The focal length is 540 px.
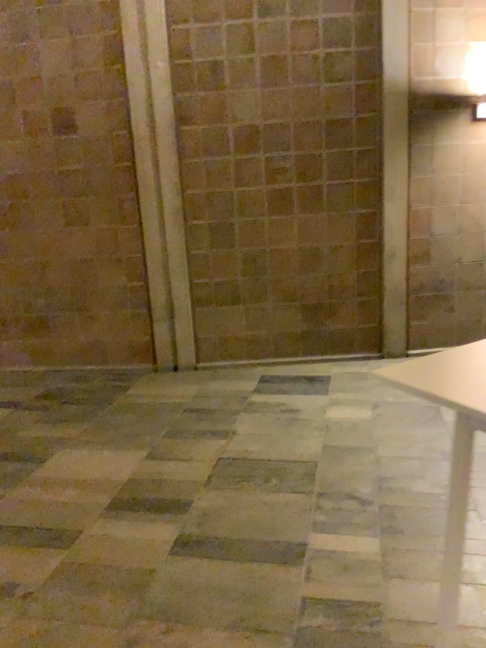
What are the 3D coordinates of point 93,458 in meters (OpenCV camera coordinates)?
(-0.91, 0.87, 3.30)

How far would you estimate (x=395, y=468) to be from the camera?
116 inches

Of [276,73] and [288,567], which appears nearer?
[288,567]

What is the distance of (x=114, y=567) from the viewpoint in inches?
89.6

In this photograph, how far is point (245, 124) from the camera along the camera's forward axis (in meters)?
4.42

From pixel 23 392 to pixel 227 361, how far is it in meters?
1.77

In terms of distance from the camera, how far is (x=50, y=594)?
214cm

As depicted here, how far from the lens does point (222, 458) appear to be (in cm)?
321

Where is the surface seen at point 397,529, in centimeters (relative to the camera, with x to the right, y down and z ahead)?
(69, 95, 240)

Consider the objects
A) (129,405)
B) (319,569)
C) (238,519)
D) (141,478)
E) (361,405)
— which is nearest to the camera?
(319,569)

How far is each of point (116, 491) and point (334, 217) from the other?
9.38 ft

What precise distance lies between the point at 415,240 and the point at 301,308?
1.14 m

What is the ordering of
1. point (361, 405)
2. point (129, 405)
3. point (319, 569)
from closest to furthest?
point (319, 569)
point (361, 405)
point (129, 405)

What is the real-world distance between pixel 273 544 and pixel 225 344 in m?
2.62

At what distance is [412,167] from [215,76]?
1800 millimetres

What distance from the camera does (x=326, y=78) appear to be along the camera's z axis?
4.35 m

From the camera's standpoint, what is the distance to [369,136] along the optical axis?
4441mm

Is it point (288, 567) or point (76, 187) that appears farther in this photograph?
point (76, 187)

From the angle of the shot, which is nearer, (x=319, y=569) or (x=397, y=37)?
(x=319, y=569)

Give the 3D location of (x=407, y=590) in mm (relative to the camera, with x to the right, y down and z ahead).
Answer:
(623, 1027, 2023)

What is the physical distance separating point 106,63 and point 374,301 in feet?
9.85

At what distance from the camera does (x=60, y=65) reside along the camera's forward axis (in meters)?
4.43

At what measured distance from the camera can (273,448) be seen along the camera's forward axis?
10.8 feet
